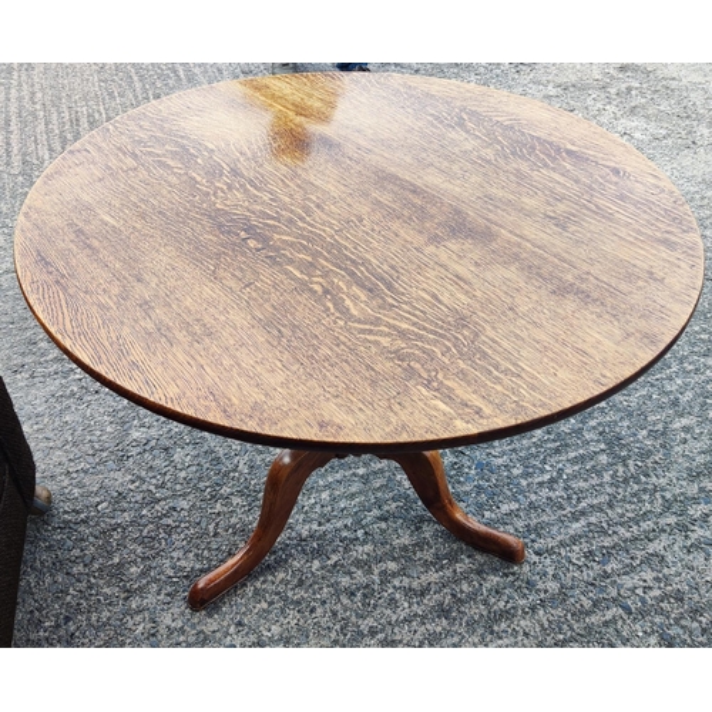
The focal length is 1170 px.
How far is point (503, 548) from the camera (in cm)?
205.9
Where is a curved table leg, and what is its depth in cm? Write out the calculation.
Position in the image: (267, 526)
Edges: (198, 610), (312, 453)
Apparent size = sqrt((312 - 198)**2 + (610 - 453)**2) = 194 px
Actual size ~ 33.0 cm
Depth = focal length * actual size / apparent size = 1170 * 33.0 / 194 = 199.0 cm
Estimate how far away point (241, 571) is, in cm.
202.2
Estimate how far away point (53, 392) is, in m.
2.386
